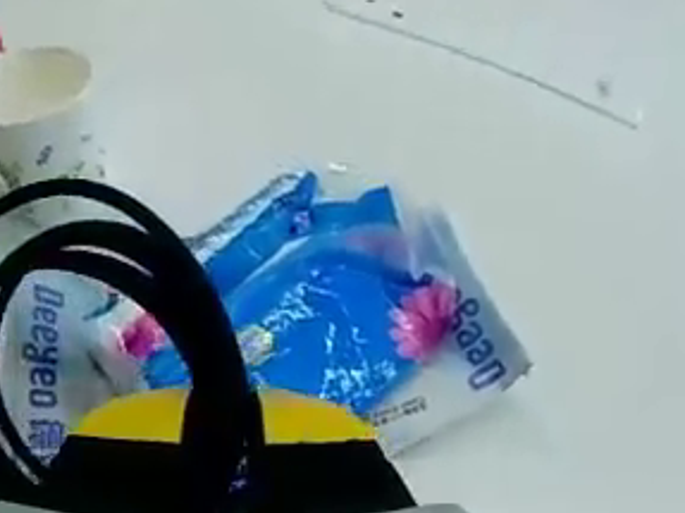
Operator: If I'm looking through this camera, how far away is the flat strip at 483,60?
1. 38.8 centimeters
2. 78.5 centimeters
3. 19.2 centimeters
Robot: 1. 38.8 centimeters
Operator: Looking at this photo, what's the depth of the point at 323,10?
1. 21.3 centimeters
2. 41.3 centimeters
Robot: 2. 41.3 centimeters
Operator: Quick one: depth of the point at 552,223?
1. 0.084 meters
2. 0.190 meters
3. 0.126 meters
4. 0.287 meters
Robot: 4. 0.287 meters
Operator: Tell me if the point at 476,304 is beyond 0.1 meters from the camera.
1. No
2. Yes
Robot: 2. Yes
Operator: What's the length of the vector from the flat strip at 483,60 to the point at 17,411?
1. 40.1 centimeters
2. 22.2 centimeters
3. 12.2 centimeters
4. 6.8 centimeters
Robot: 1. 40.1 centimeters
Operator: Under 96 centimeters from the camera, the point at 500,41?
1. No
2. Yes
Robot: 2. Yes
